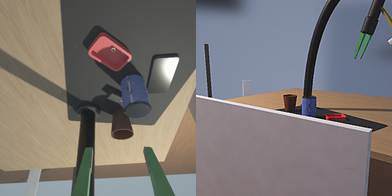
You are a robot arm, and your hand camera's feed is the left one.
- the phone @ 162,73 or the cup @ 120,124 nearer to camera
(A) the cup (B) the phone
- (B) the phone
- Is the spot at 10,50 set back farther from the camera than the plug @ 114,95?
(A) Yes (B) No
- (B) No
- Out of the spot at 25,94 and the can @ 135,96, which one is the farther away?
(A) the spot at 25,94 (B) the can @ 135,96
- (A) the spot at 25,94
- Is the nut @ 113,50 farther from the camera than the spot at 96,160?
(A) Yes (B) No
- (B) No
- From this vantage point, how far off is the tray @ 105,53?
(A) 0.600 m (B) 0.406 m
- (B) 0.406 m
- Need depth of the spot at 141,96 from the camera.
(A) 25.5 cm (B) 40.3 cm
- (B) 40.3 cm
